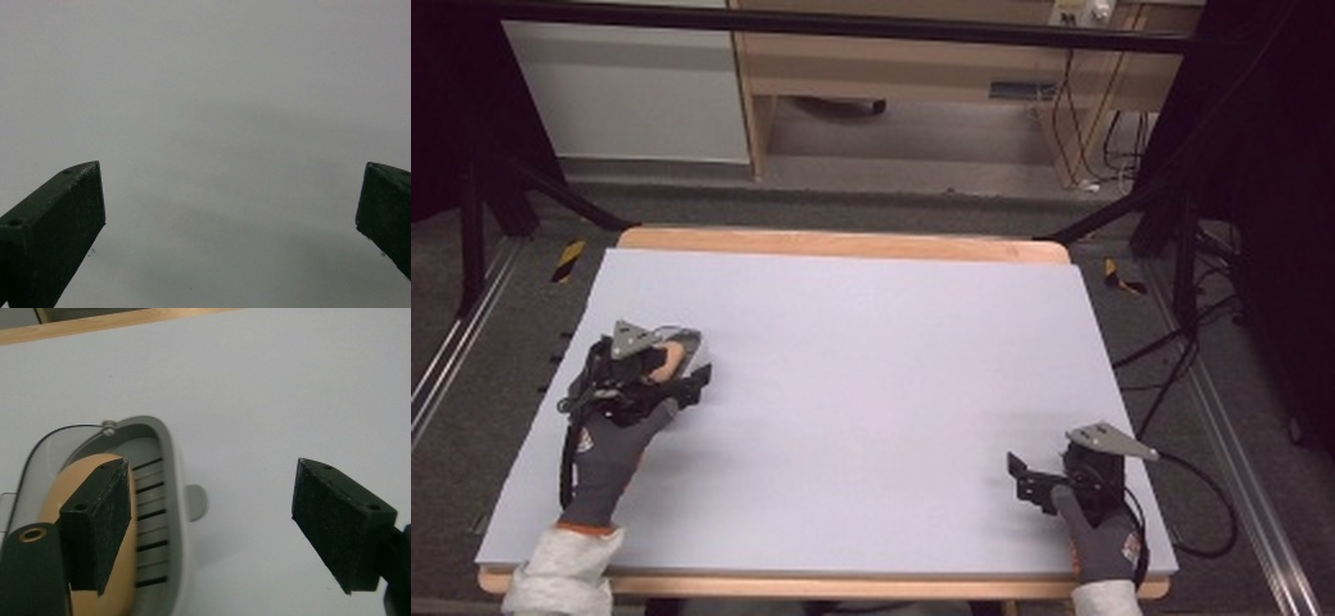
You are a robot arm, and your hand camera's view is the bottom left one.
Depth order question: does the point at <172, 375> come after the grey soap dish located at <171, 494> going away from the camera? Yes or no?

yes

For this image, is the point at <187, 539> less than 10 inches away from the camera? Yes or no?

yes

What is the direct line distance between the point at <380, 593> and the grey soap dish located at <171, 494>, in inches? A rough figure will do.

6 inches

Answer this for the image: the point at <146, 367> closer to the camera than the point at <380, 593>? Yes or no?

no

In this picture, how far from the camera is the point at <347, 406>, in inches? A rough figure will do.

11 inches

